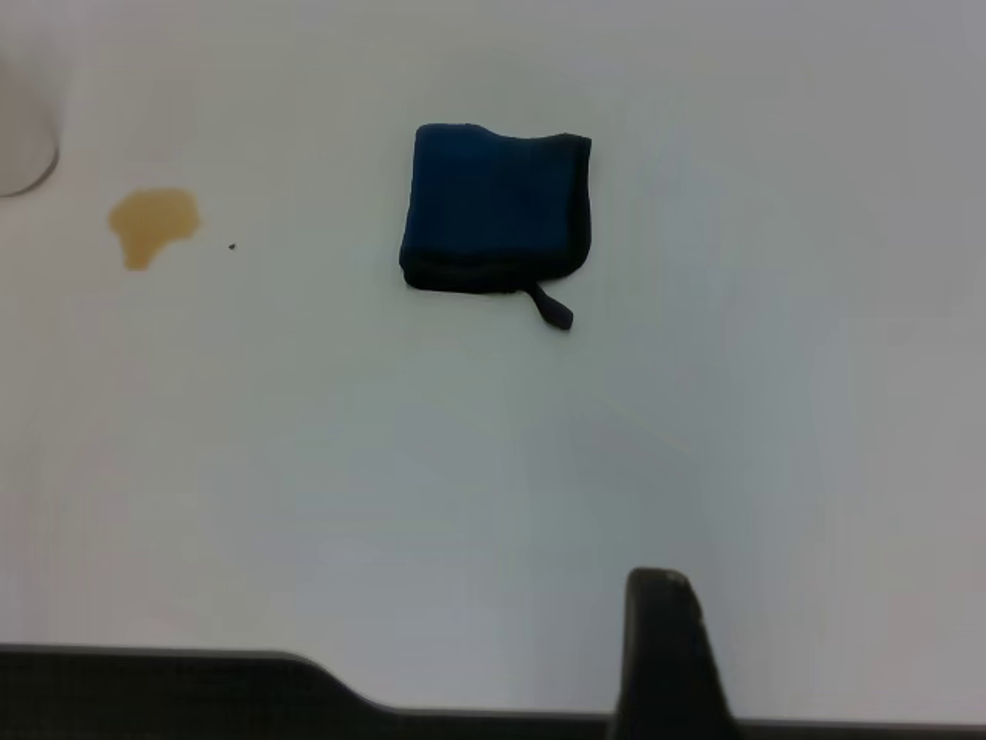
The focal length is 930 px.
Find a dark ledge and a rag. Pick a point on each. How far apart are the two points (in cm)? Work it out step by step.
Dark ledge: pixel (154, 692), depth ≈ 44.7 cm
Rag: pixel (495, 208), depth ≈ 56.6 cm
Difference in the image plane ≈ 29.9 cm
Depth difference = 56.6 - 44.7 = 11.9 cm
Total distance = √(difference in the image plane² + depth difference²) = √(29.9² + 11.9²) = 32.2 cm
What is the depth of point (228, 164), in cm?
60.5
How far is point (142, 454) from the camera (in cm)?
50.8
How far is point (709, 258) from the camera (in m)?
0.56
